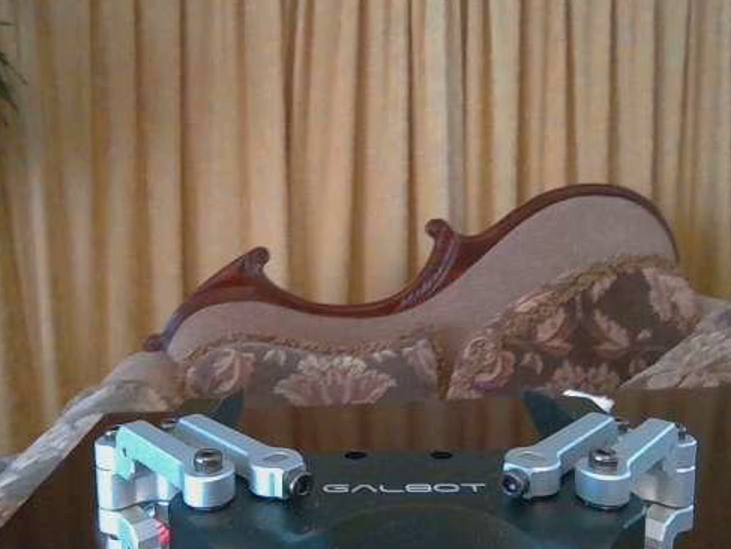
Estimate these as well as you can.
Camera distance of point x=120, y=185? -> In camera coordinates, point x=120, y=185 has a depth of 2.21 m.
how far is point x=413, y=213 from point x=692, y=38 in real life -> distance from point x=692, y=38 to point x=413, y=213 is roughly 1.41 m
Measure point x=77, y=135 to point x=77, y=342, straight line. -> From point x=77, y=135 to point x=77, y=342 it is 0.78 m.
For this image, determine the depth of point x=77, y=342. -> From where the picture was taken, point x=77, y=342 is about 2.25 m away.
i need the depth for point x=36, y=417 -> Point x=36, y=417 lies at roughly 2.25 m from the camera.
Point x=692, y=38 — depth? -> From the viewpoint of this photo, point x=692, y=38 is 2.47 m away.
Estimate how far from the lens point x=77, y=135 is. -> Judging by eye, point x=77, y=135 is 2.16 m from the camera.
